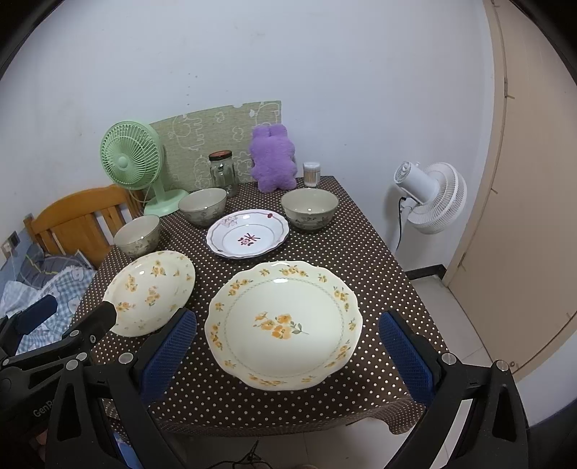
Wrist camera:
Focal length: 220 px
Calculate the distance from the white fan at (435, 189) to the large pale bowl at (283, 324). About 0.687 m.
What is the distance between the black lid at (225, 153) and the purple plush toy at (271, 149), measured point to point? About 0.136 m.
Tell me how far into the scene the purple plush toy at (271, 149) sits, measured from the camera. About 0.616 m.
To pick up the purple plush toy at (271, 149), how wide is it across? About 0.122 m.
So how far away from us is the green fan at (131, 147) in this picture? About 0.422 m.
